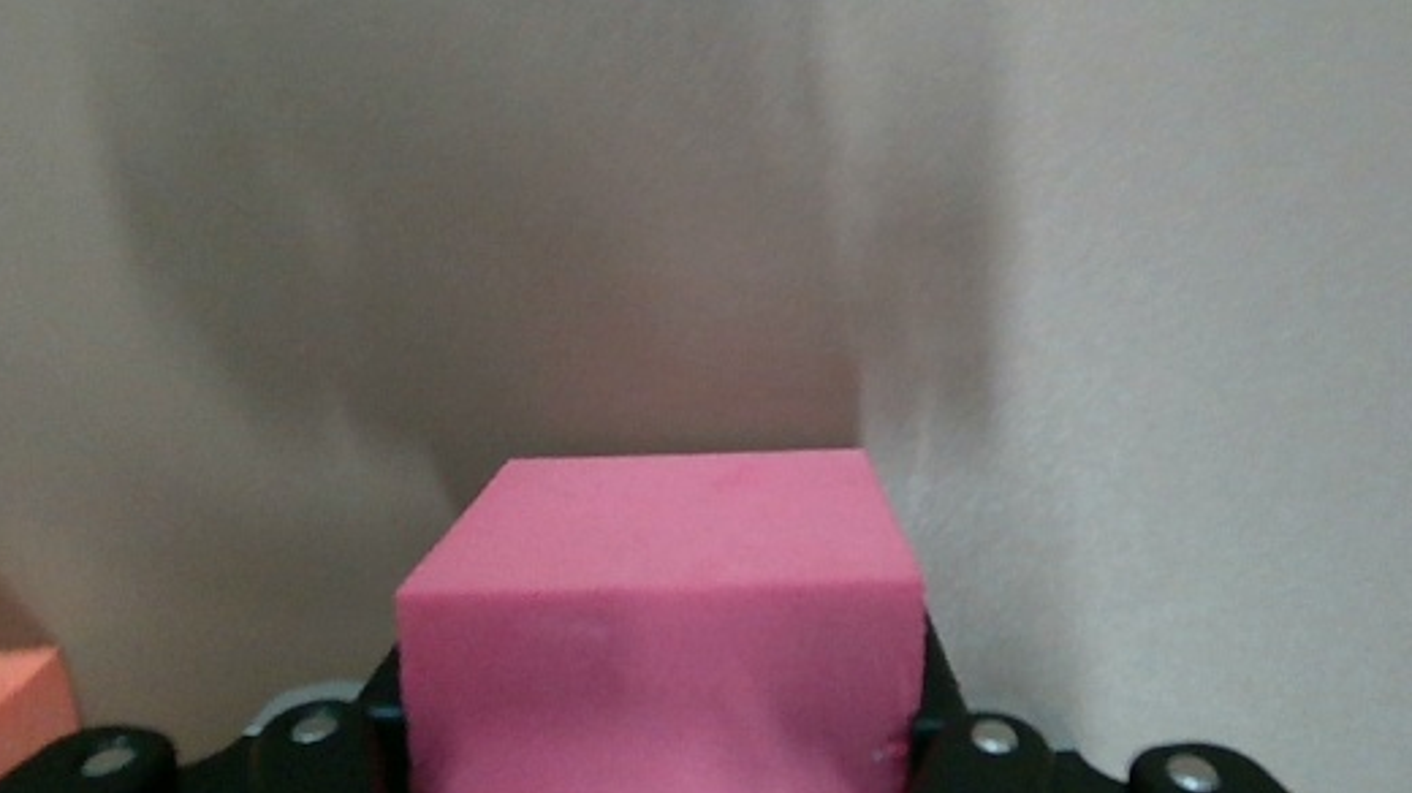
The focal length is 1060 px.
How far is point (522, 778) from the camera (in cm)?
11.6
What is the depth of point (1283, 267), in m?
0.168
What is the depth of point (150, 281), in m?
0.178
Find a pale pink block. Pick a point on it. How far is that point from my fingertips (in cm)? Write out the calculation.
Where the fingertips would meet: pixel (681, 667), depth ≈ 16.4 cm
Pale pink block: pixel (663, 653), depth ≈ 11.4 cm
Ahead = object depth − fingertip depth = 11.4 − 16.4 = -5.0 cm
Right of the fingertips ≈ 0.1 cm
Down from the fingertips ≈ -2.0 cm
Total distance = √(ahead² + right² + down²) = √((-5.0)² + 0.1² + (-2.0)²) = 5.4 cm
